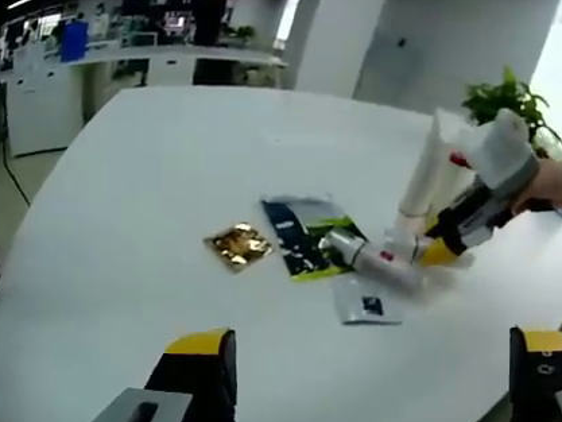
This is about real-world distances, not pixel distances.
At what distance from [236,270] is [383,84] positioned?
344.7 cm

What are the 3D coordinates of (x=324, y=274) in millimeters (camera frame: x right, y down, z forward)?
(45, 69, 302)

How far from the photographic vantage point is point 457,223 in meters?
0.285

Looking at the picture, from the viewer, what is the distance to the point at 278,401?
18.4cm

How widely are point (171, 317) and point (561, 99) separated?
262.2 centimetres

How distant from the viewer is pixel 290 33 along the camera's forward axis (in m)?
2.660

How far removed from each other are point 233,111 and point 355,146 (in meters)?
0.351

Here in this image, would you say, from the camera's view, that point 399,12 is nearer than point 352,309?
No

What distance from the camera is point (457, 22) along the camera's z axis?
6.604ft

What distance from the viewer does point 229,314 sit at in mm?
248

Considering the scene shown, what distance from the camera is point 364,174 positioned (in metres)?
0.533

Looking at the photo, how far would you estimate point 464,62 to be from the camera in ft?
6.757

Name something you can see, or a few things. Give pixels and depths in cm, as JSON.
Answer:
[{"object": "potted plant", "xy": [514, 101], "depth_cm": 72.6}, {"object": "standing tube", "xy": [426, 169], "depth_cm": 32.7}]

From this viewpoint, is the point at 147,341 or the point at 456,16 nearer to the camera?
the point at 147,341

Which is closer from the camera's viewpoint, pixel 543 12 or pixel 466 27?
pixel 543 12

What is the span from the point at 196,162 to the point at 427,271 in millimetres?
402

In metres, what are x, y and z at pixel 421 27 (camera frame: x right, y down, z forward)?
(1.405, -2.097, 2.433)

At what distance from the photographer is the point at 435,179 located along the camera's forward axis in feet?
1.110
